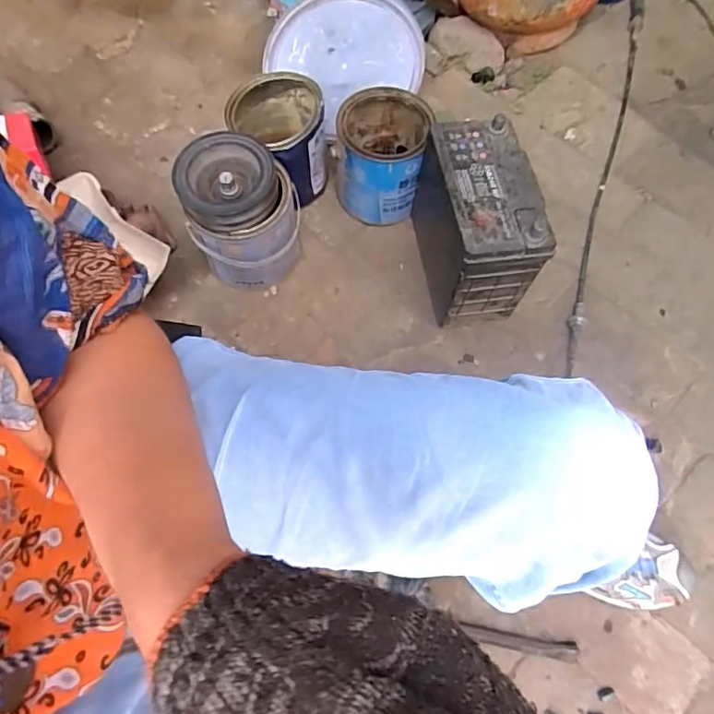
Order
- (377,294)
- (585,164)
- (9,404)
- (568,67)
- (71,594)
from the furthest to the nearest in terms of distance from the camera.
(568,67) → (585,164) → (377,294) → (71,594) → (9,404)

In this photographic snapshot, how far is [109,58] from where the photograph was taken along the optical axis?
1.131 meters

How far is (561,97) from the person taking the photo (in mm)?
1048

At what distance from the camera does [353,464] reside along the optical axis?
12.87 inches

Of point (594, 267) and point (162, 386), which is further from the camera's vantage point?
point (594, 267)

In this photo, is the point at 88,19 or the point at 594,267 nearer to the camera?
the point at 594,267

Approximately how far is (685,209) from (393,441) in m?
0.901

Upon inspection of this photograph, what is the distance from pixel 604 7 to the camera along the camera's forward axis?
113.7 centimetres

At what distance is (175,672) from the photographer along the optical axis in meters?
0.141

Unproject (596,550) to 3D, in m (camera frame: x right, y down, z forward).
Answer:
(0.140, 0.113, 0.312)

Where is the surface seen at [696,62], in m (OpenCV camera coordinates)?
(0.676, -0.587, 1.067)

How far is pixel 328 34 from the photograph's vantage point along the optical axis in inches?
39.90

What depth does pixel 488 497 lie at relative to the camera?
297mm

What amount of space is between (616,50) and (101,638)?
129.8cm

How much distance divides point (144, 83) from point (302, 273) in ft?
1.939

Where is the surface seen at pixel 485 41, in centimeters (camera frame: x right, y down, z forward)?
(25.7, -63.0, 107.0)

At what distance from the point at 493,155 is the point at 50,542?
0.690 meters

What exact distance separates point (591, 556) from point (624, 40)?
1.169 meters

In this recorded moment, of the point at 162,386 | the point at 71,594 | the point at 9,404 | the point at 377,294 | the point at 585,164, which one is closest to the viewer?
the point at 9,404

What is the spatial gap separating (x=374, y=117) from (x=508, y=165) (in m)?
0.287

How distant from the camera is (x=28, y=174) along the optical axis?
0.243 meters

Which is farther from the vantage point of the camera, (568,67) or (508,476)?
(568,67)

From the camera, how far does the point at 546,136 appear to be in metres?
1.018
